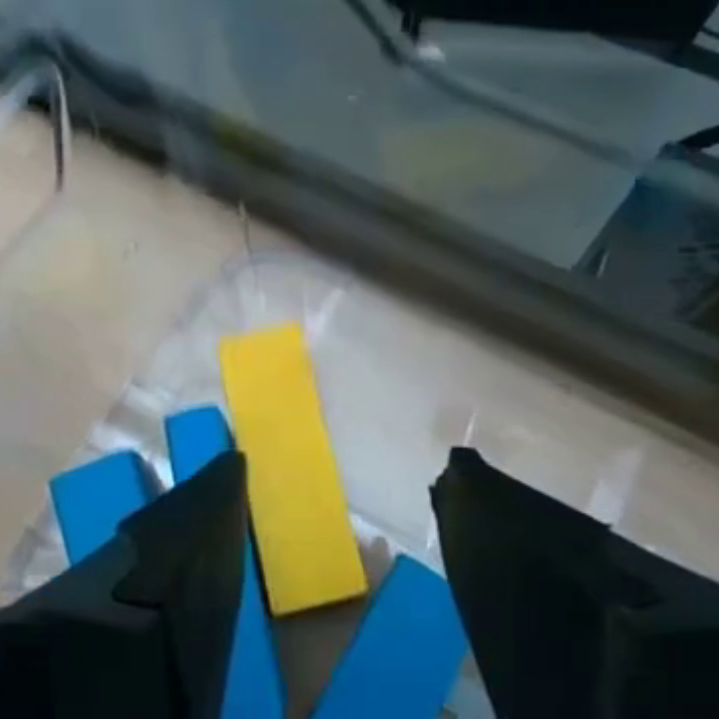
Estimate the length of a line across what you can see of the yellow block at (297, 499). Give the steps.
True span ≈ 7.3 cm
Edges: (260, 332), (320, 603)
Span in pixels = sqrt((320 - 260)^2 + (603 - 332)^2) = 278 px
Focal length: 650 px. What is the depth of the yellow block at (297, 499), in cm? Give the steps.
Distance from the camera = focal length * true span / span in pixels = 650 * 7.3 / 278 = 17.1 cm
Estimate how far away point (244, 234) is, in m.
0.21
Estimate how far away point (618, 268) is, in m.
0.19
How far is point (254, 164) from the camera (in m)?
0.21
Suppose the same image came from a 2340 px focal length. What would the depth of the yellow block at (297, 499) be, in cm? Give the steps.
Distance from the camera = focal length * true span / span in pixels = 2340 * 7.3 / 278 = 61.4 cm
